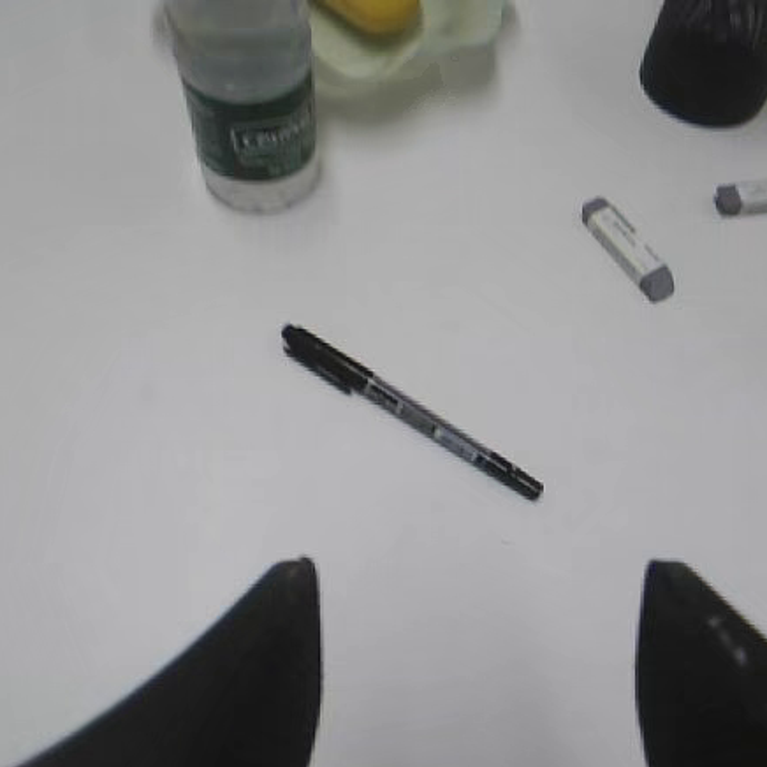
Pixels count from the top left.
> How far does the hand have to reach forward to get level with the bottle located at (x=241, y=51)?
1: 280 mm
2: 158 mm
1
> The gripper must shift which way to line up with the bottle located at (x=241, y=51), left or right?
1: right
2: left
2
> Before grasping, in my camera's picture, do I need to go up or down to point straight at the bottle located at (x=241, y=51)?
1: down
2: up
2
